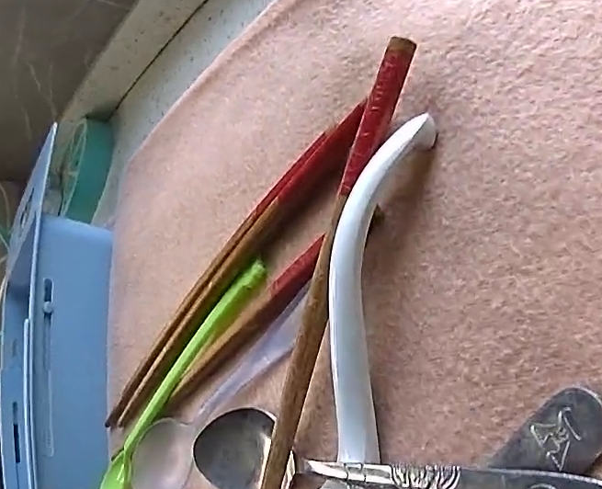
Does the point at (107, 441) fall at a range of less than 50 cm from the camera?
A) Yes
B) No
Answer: A
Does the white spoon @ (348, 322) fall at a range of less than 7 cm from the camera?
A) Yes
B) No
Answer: B
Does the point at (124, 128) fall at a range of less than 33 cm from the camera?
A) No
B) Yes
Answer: A
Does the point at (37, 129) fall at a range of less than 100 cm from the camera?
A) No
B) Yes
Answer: B
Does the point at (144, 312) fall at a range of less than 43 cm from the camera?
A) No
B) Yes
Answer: B
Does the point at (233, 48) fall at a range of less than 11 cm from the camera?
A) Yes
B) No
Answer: B
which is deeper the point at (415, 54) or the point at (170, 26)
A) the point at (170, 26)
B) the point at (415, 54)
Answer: A
